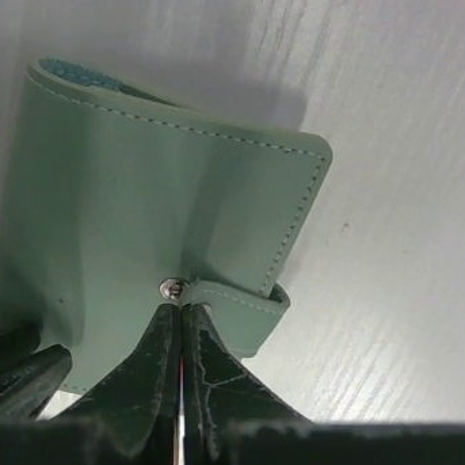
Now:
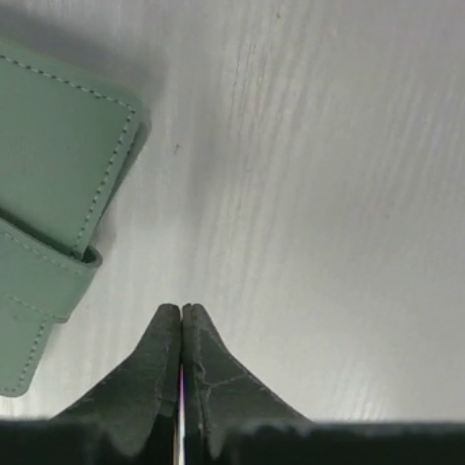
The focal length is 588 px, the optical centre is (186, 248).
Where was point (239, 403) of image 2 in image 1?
on the gripper
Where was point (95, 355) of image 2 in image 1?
hidden
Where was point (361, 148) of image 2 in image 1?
out of view
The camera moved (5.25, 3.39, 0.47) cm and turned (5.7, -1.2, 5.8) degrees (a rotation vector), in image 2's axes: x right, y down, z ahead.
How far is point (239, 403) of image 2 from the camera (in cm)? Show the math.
Match in image 1: it moves with the camera, so can't triangulate
Depth ≈ 8.3 cm
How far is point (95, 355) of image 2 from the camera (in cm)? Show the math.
Match in image 1: hidden, so can't triangulate
Depth ≈ 19.8 cm
